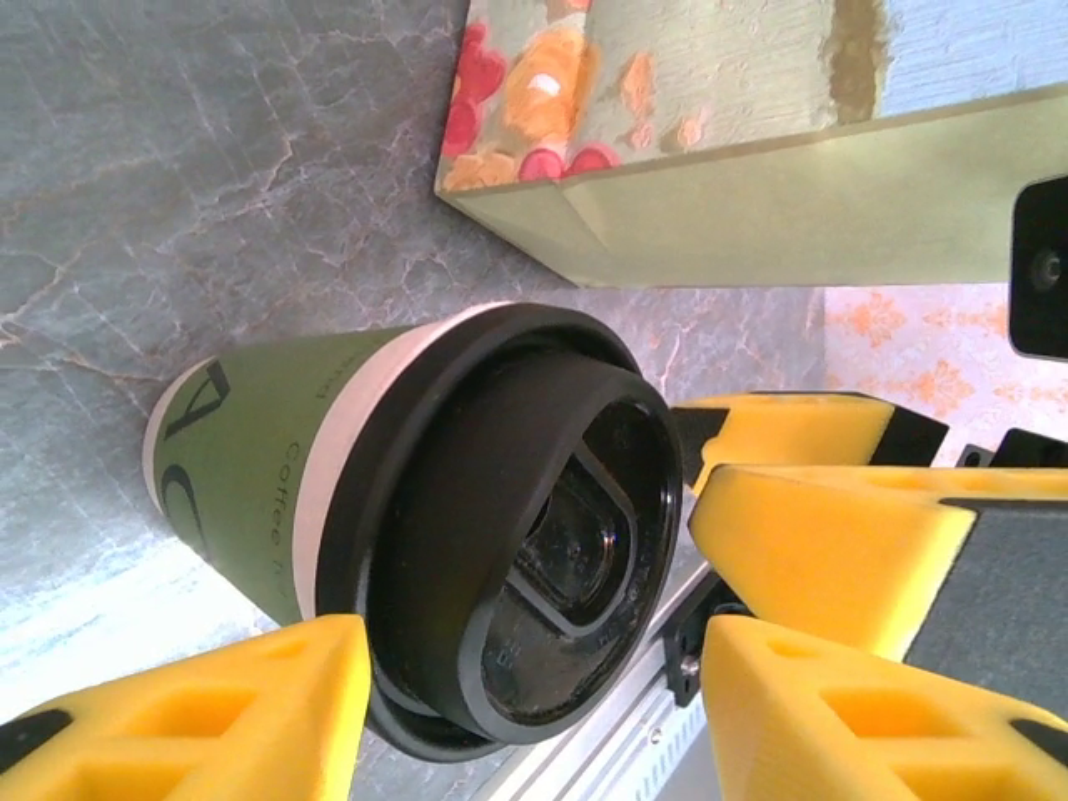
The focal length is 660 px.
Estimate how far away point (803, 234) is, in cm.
20.7
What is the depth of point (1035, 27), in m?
0.128
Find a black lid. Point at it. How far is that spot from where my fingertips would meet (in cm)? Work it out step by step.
Where the fingertips would meet: pixel (534, 645), depth ≈ 9.4 cm
Black lid: pixel (498, 538), depth ≈ 9.5 cm
Forward = object depth − fingertip depth = 9.5 − 9.4 = 0.1 cm
Right of the fingertips ≈ -0.5 cm
Down from the fingertips ≈ -1.5 cm
Total distance = √(forward² + right² + down²) = √(0.1² + (-0.5)² + (-1.5)²) = 1.6 cm
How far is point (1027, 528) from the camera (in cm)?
8.8
